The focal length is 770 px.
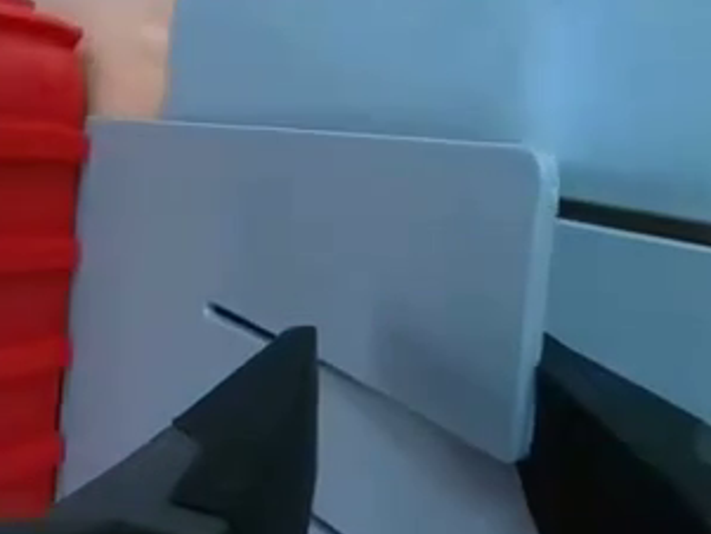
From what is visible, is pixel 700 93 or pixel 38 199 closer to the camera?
pixel 700 93

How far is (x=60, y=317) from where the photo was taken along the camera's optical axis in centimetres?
19.8

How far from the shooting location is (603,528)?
0.253 ft

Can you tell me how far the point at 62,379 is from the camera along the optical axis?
203mm

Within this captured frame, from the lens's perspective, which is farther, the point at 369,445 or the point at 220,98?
the point at 220,98

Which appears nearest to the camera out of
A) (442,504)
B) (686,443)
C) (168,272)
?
(686,443)

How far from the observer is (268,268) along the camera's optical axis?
0.14 m

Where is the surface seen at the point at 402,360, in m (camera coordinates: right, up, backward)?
(0.007, -0.013, -0.110)

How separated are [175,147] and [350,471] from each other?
0.08 meters

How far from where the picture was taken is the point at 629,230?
0.418ft

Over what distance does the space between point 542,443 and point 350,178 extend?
0.162 ft

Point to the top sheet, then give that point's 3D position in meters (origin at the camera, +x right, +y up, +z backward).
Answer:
(334, 249), at (-0.003, 0.003, -0.122)

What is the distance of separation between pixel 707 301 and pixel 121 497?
0.09 m

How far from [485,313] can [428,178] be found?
21mm

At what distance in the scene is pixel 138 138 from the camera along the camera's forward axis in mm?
173

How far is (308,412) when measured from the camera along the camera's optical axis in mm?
89

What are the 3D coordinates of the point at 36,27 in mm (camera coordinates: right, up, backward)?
(-79, 59, -184)

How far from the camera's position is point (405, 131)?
15.2 cm
